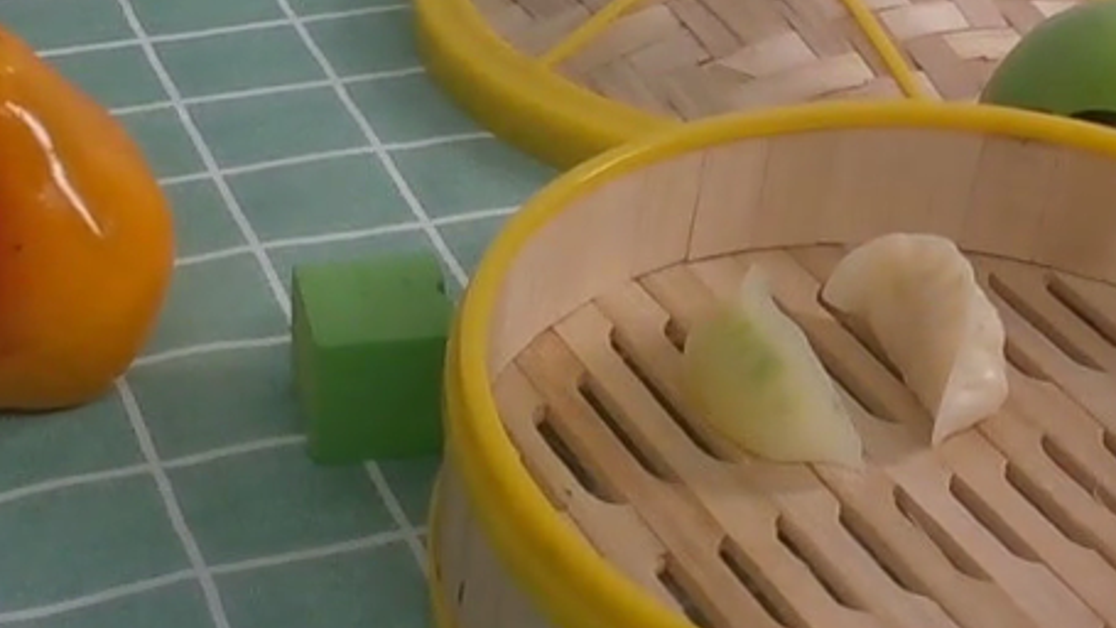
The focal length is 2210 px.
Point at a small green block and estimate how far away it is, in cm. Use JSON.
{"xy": [371, 307], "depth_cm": 49.9}
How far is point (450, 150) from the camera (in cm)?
62.1
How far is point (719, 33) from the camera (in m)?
0.619
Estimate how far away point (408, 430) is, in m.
0.503
